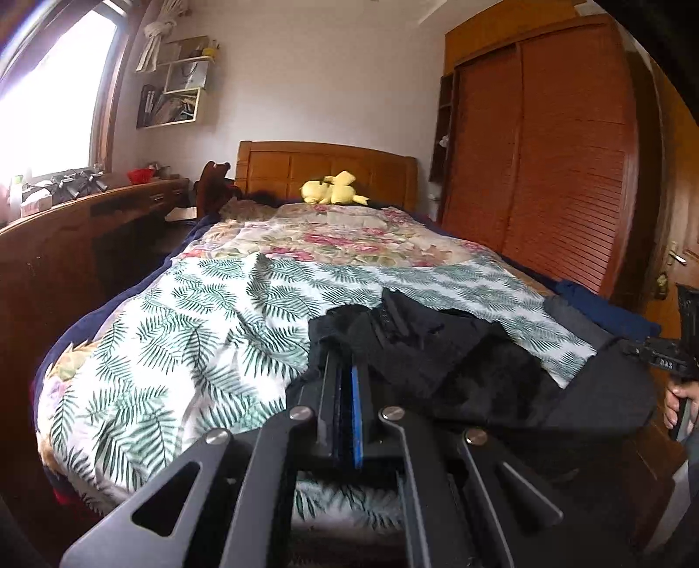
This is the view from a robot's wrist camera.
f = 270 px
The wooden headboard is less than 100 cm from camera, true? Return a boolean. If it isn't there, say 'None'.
false
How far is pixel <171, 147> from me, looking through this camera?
It's 163 cm away.
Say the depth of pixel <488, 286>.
I'd say 83 cm.
